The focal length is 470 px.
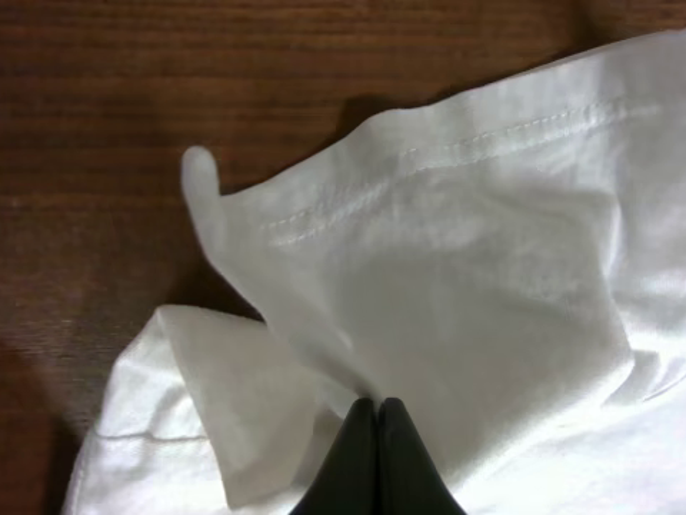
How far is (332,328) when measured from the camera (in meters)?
0.14

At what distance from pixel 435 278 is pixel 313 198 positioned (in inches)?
1.68

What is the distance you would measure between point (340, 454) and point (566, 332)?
0.295 ft

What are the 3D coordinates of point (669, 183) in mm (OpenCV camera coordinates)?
(101, -23, 134)

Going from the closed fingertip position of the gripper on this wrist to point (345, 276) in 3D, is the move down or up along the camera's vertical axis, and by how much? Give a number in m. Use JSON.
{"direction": "up", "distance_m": 0.028}

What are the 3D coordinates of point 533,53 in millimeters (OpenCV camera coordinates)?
(57, -61, 135)

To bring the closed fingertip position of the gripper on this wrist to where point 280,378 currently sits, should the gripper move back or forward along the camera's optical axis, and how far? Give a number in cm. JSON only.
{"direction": "forward", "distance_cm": 4.0}

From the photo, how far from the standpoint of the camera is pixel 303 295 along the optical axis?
0.14 m

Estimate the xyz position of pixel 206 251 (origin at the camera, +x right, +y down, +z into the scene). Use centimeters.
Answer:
(-3.9, -0.2, 13.7)

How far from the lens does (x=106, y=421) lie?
0.14 meters

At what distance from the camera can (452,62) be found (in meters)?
0.13

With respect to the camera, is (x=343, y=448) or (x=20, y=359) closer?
(x=343, y=448)

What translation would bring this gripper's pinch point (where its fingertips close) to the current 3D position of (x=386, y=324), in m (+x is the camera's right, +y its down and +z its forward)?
(0.006, -0.014, 0.042)

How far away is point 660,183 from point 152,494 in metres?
0.19

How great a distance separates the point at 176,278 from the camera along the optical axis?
0.466 ft

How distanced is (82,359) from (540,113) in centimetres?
15.6

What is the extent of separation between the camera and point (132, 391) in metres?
0.14

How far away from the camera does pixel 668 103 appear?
5.17 inches

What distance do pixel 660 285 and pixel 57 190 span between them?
0.598 feet

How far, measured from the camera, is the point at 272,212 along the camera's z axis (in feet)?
0.45

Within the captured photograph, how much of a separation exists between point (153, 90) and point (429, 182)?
8.1 cm

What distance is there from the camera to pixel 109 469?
5.79 inches

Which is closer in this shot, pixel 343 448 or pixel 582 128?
pixel 343 448

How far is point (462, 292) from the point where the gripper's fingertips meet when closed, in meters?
0.06

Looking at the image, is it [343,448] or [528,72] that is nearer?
[343,448]
